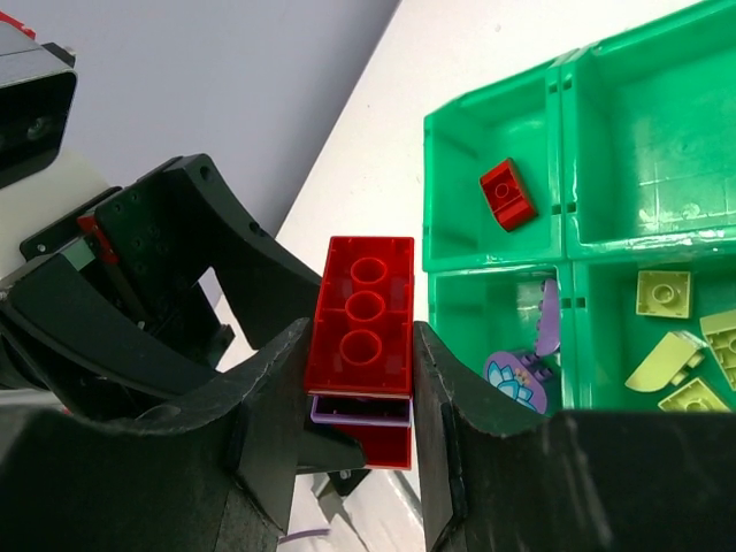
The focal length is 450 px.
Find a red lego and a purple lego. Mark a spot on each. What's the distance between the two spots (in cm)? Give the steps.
Red lego: at (512, 207), depth ≈ 39.4 cm
Purple lego: at (507, 373), depth ≈ 37.4 cm
Offset in the image plane ≈ 14.1 cm
Depth offset = 39.4 − 37.4 = 2.0 cm
Straight-line distance = √(offset in the image plane² + depth offset²) = √(14.1² + 2.0²) = 14.2 cm
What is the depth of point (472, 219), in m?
0.424
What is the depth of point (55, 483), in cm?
3.7
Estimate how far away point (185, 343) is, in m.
0.194
